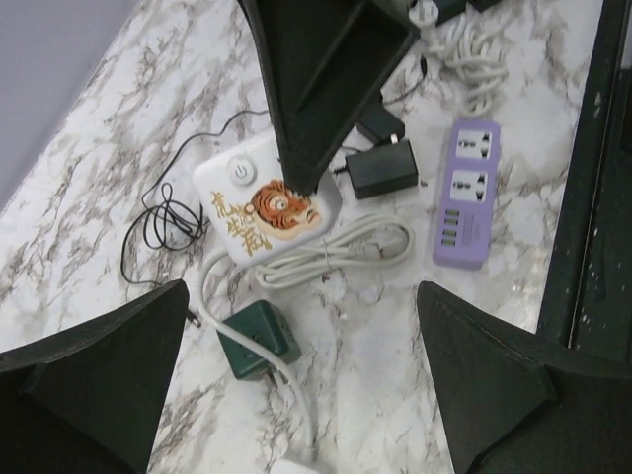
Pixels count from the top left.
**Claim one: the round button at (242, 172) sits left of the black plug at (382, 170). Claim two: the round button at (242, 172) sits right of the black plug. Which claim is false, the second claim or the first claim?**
the second claim

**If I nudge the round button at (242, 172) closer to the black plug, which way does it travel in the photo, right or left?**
right

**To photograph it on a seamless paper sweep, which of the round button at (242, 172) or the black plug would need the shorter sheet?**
the round button

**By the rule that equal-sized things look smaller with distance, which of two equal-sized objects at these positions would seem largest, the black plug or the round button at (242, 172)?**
the round button

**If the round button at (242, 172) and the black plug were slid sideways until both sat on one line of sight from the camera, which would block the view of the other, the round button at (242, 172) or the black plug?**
the round button

